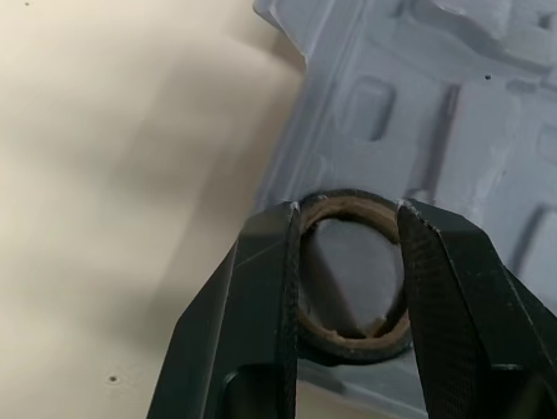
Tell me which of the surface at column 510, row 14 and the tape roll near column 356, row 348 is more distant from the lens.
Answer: I'd go with the surface at column 510, row 14.
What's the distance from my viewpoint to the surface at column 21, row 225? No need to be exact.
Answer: Estimated at 0.13 meters.
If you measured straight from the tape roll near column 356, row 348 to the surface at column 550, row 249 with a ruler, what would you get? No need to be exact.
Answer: I get 0.06 meters.
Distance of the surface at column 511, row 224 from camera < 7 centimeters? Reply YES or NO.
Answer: NO
